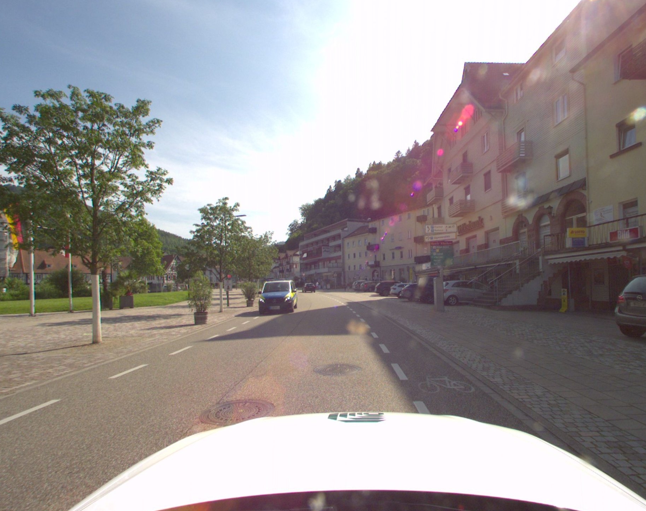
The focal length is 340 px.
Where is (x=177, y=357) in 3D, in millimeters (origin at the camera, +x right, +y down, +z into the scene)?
(-3235, 2296, 7885)

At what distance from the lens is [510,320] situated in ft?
38.5

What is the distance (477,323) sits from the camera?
11444 mm

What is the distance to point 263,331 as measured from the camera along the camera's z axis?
11.7 metres

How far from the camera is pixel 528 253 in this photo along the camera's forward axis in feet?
62.3

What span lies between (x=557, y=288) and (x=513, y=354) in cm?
1604

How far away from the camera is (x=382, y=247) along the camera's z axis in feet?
240

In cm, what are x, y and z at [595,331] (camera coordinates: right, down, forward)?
(752, 206, 866)

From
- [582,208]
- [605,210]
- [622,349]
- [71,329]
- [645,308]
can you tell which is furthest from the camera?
[582,208]

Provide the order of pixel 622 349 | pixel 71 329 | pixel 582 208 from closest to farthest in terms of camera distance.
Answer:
1. pixel 622 349
2. pixel 71 329
3. pixel 582 208

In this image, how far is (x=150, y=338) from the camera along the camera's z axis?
1136cm

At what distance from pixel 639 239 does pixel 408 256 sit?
181 ft

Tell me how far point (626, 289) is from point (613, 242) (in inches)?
252

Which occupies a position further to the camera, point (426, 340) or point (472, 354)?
point (426, 340)

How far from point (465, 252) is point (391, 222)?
41.4m

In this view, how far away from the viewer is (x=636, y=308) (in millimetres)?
7251

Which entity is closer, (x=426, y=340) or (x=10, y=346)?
(x=426, y=340)

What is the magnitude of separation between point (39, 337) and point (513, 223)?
26.7 m

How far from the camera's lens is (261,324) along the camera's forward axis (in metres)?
13.8

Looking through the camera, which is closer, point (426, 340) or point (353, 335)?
point (426, 340)

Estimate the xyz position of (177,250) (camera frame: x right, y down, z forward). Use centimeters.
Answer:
(-887, -26, 2215)

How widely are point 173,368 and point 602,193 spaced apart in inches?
780

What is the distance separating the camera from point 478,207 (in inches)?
1158
